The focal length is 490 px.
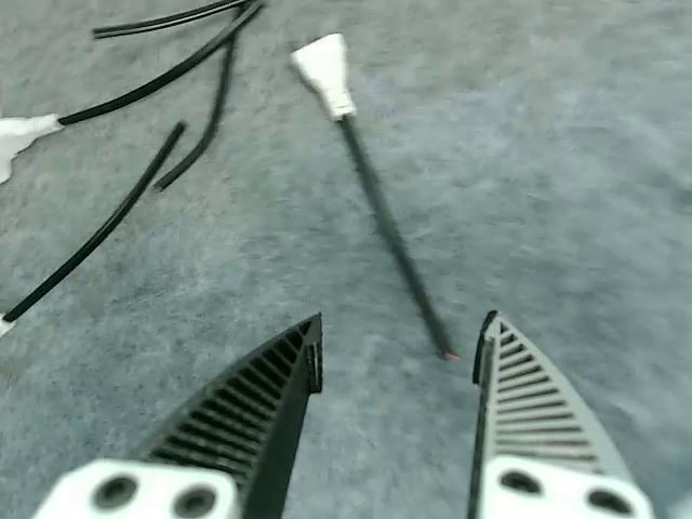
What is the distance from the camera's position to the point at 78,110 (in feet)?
0.89

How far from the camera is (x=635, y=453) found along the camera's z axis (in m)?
0.17

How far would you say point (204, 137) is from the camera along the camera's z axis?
242 millimetres

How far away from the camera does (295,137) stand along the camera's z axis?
0.23m

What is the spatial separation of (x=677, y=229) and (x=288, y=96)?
178 millimetres

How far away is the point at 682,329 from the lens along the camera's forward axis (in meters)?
0.18

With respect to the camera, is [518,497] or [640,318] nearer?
[518,497]

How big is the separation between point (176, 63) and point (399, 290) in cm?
17.5

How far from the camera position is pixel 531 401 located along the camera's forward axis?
0.09m

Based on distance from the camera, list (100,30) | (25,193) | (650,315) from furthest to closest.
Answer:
1. (25,193)
2. (100,30)
3. (650,315)

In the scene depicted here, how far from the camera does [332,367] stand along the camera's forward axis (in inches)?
7.96

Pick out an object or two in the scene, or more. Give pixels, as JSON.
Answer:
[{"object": "black cable", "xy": [395, 244]}]

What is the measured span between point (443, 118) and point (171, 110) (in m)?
0.14

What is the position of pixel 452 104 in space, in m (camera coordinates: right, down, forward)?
(0.048, -0.070, 0.220)

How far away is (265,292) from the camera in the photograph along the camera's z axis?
218mm

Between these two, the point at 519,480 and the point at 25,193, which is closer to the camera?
the point at 519,480

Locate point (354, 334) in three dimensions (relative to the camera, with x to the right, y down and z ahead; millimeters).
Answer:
(4, 31, 203)

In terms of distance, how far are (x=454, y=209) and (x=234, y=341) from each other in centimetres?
11.2
